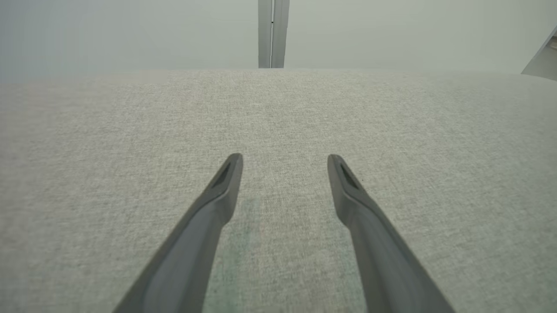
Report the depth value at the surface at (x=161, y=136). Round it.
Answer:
16 cm
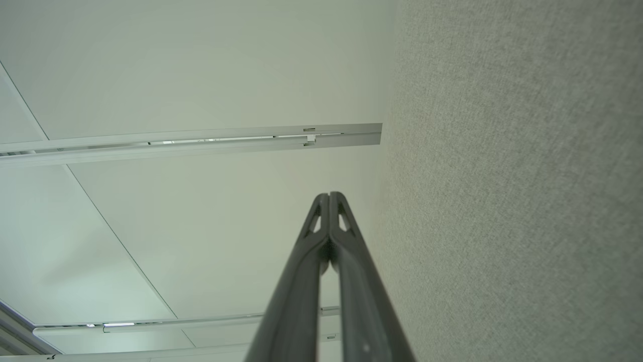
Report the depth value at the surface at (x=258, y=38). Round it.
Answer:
59 cm
